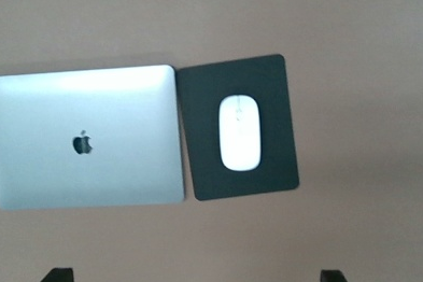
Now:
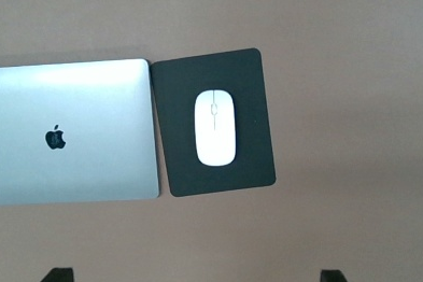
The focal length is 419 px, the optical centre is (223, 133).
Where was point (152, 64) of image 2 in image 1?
[177, 70]
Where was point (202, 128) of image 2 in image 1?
[227, 133]
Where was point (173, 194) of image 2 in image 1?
[198, 198]
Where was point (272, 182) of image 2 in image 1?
[296, 186]
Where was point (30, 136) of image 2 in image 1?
[58, 141]
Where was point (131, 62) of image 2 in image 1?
[157, 69]
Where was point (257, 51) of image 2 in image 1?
[281, 56]
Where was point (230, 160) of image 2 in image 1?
[255, 165]
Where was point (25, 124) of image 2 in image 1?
[52, 129]
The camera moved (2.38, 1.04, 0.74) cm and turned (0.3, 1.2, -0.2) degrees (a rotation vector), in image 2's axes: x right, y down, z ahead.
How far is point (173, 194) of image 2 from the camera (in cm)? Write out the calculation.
Same point in image 1: (198, 198)
Lens distortion: small
Without the rotation = (198, 198) rotated by (-0.3, -1.2, 0.2) degrees = (189, 200)
Shift in x = 189 − 173 = 16 px
Pixels from centre = 189 − 223 = -34 px
Depth = (focal length × move right − pixels from centre × move ahead) / shift = (419 × 2.38 − (-34) × 0.74) / 16 = (997.22 − (-25.16)) / 16 = 1022.38 / 16 = 63.9 cm
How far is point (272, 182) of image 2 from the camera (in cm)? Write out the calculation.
Same point in image 1: (296, 186)
Lens distortion: small
Without the rotation = (296, 186) rotated by (-0.3, -1.2, 0.2) degrees = (287, 188)
Shift in x = 287 − 272 = 15 px
Pixels from centre = 287 − 223 = 64 px
Depth = (focal length × move right − pixels from centre × move ahead) / shift = (419 × 2.38 − 64 × 0.74) / 15 = (997.22 − 47.36) / 15 = 949.86 / 15 = 63.3 cm
